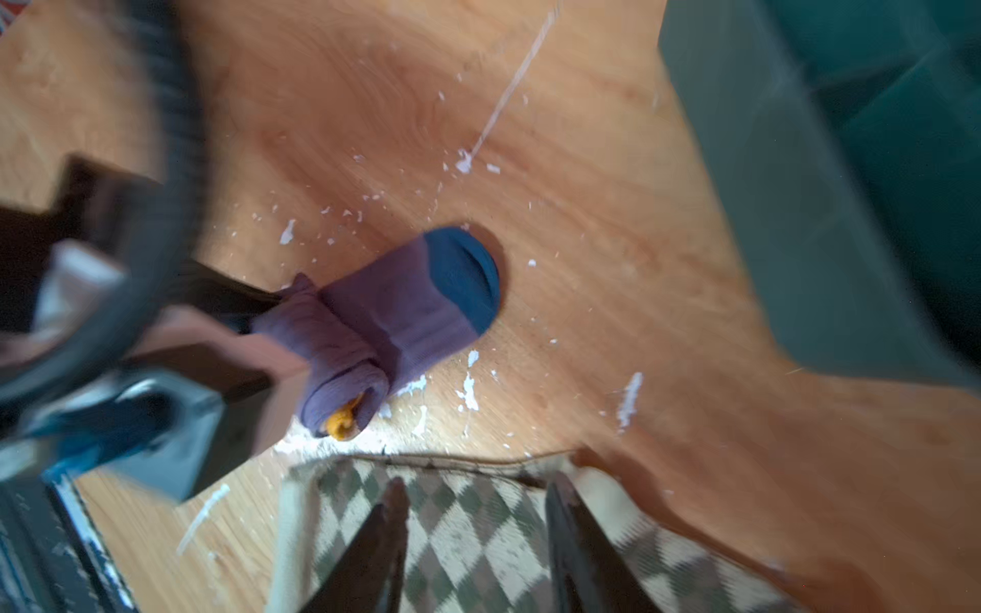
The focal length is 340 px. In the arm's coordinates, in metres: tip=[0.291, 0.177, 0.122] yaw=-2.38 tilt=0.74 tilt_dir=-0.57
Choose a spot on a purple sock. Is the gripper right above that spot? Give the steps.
Purple sock: at (404, 313)
Spot straight below the gripper: (514, 439)
Error right in the picture: about -0.065 m
Error up in the picture: about 0.068 m
Picture right, in the arm's axes = (cos(yaw), sin(yaw)) = (cos(-2.38), sin(-2.38)) = (-0.724, -0.690)
Picture up, in the arm's axes = (-sin(yaw), cos(yaw)) = (0.690, -0.724)
Move = error right * picture right + error up * picture up = -0.065 * (-0.724, -0.690) + 0.068 * (0.690, -0.724) = (0.094, -0.004) m
New position = tip + move = (0.291, 0.177) + (0.094, -0.004) = (0.385, 0.173) m
Distance to move = sqrt(0.094^2 + (-0.004)^2) = 0.094 m
Lined up (within 0.02 m)? 0.094 >= 0.02, so no
